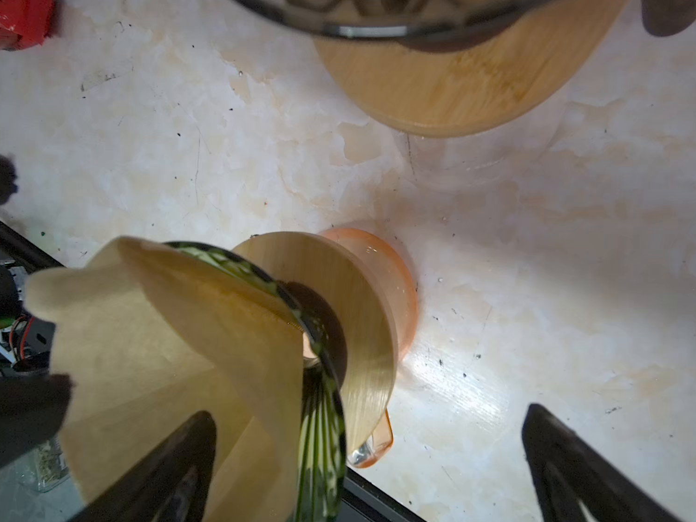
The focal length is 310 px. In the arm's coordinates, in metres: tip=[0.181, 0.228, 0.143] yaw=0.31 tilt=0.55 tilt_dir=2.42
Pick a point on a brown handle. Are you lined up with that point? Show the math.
Brown handle: pixel (673, 1)
Where the gripper would land: (364, 424)
Error right in the image ≈ 0.113 m
Error up in the image ≈ 0.144 m
Image right, in the arm's axes = (cos(yaw), sin(yaw)) = (cos(0.31), sin(0.31)) = (0.952, 0.305)
Image up, in the arm's axes = (-sin(yaw), cos(yaw)) = (-0.305, 0.952)
Move = error right · image right + error up · image up = 0.113 · (0.952, 0.305) + 0.144 · (-0.305, 0.952) = (0.064, 0.172) m
Target = tip + move = (0.181, 0.228) + (0.064, 0.172) = (0.245, 0.400) m
Length of the move = √(0.064² + 0.172²) = 0.184 m
Lined up (within 0.02 m)? 0.184 ≥ 0.02, so no
